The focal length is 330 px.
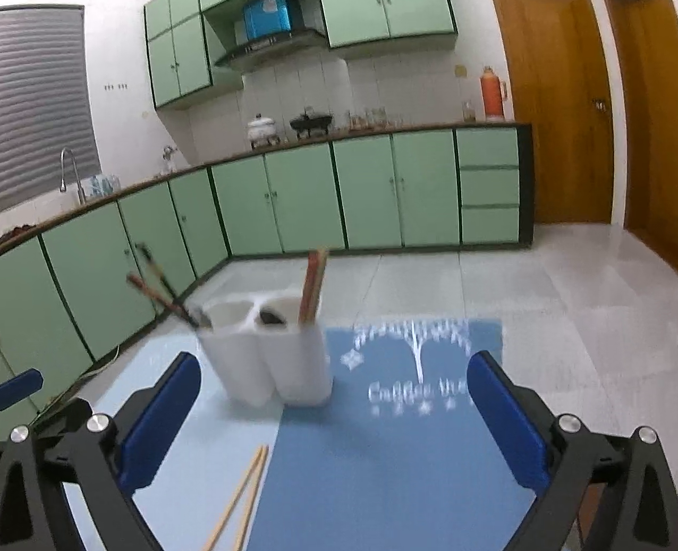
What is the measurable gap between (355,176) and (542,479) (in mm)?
1932

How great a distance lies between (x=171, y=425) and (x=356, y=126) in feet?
6.79

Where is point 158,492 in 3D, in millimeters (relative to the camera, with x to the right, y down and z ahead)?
(-196, 239, 256)

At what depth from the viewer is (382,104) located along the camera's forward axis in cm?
210.0

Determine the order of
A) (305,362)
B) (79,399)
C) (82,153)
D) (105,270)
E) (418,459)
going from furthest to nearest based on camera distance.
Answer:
(82,153) > (105,270) > (305,362) > (418,459) > (79,399)

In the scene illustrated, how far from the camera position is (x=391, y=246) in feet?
6.64

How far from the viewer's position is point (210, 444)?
323 millimetres

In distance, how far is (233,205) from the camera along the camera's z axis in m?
2.20

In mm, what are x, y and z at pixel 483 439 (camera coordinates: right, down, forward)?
(149, 170, 281)

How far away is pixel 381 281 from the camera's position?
5.730 ft

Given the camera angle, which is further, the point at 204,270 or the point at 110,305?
the point at 204,270

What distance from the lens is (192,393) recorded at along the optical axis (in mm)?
100

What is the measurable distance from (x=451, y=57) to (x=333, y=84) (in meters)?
0.89

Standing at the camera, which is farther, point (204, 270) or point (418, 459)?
point (204, 270)

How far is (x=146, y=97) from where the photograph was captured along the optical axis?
2.00m

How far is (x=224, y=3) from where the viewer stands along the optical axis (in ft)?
5.26

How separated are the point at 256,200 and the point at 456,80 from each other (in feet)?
5.39

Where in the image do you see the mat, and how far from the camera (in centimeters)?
[387, 476], 26.7 centimeters
